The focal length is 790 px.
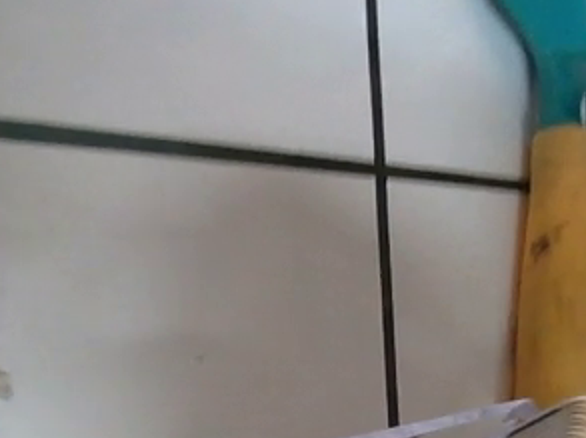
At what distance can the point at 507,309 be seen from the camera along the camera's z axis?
0.739 ft

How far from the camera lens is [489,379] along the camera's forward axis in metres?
0.216

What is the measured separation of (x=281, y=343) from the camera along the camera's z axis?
0.566ft

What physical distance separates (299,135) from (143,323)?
59 millimetres

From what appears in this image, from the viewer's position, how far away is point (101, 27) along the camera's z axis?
155 mm

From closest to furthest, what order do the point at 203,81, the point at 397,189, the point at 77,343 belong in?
1. the point at 77,343
2. the point at 203,81
3. the point at 397,189

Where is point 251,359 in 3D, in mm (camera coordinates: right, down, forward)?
(-9, 30, 167)

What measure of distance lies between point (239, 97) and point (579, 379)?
0.118 meters

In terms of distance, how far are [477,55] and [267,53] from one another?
76mm

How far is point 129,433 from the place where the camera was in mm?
147

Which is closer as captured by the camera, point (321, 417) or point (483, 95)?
point (321, 417)

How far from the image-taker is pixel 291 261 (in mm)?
177

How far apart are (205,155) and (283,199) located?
0.071ft

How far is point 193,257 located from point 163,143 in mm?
23

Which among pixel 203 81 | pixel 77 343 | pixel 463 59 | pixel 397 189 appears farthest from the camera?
pixel 463 59

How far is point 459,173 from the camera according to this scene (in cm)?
21.8

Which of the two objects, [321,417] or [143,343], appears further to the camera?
[321,417]

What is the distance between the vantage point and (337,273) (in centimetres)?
18.6

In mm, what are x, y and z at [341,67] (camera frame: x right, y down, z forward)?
(11, -36, 194)

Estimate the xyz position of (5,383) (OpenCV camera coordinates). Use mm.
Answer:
(-50, 28, 133)

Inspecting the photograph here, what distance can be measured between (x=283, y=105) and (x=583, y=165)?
97mm

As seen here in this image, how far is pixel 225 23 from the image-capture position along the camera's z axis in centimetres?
17.4
